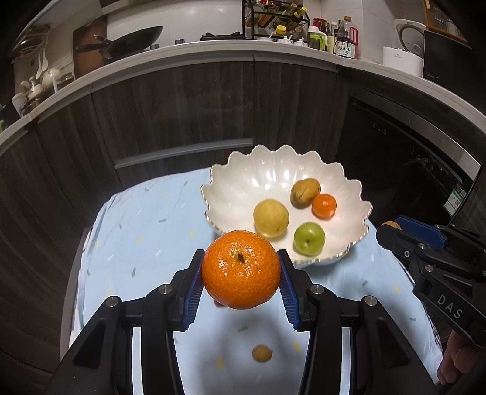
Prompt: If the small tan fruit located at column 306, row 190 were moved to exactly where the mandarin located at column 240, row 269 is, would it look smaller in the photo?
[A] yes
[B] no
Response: [B]

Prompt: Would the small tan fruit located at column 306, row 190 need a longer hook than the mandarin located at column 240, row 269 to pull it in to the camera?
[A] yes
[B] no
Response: [A]

